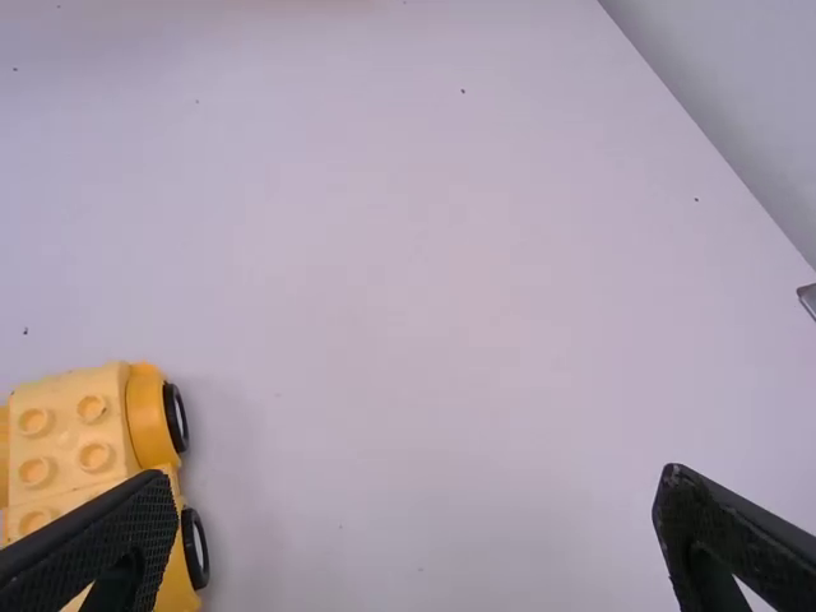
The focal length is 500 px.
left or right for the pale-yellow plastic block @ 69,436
left
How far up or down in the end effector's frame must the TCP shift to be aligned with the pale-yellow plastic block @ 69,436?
0.033 meters down
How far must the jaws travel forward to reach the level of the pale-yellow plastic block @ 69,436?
0.055 meters
